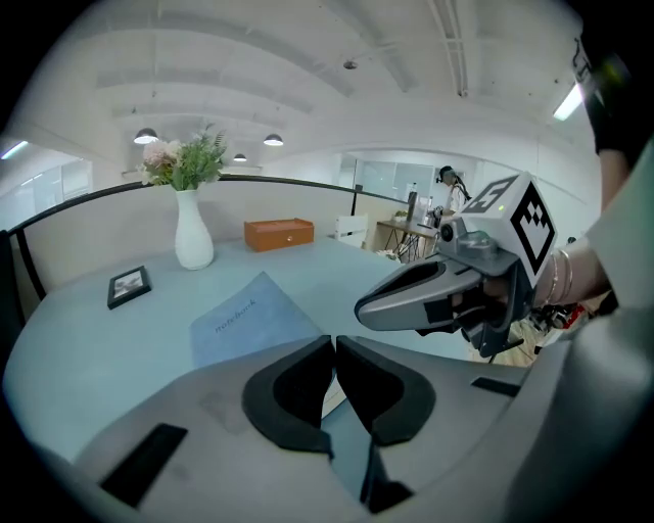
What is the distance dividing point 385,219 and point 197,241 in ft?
6.04

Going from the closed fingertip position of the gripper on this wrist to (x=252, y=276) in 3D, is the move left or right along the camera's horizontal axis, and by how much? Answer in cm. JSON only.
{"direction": "left", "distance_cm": 19.8}

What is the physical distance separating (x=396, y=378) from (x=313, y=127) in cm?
537.6

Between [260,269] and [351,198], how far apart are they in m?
0.96

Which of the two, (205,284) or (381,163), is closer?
(205,284)

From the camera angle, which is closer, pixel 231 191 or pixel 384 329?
pixel 384 329

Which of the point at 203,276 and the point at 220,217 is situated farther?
the point at 220,217

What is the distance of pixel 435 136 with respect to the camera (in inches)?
87.41

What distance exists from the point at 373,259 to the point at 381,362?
499mm

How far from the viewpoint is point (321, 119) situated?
11.252 ft

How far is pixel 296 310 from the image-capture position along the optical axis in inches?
10.54

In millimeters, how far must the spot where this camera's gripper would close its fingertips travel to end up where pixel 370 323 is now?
33

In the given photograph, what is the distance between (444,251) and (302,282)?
0.960 feet

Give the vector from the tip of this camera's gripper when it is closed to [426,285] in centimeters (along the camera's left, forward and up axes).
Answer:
(-7.0, 0.3, 3.4)

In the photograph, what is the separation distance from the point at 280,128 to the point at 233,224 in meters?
5.69

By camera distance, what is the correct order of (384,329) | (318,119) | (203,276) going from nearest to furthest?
(384,329) → (203,276) → (318,119)

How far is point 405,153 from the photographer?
349.6cm

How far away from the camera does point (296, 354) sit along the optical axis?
7.7 cm

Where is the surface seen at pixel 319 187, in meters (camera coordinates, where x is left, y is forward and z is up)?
(0.066, 0.869, 0.442)

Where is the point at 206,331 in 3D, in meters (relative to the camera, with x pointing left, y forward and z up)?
(0.188, 0.186, -0.107)

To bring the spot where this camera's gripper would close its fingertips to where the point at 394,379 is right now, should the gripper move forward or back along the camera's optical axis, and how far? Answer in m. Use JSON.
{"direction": "back", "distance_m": 0.054}

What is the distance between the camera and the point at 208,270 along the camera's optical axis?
0.35 metres

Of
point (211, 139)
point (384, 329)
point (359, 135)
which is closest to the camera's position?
point (384, 329)

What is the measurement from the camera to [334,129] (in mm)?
3380

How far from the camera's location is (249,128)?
3.70 metres

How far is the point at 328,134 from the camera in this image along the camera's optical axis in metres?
3.52

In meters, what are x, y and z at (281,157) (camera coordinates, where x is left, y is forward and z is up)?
(1.654, 4.527, 3.510)
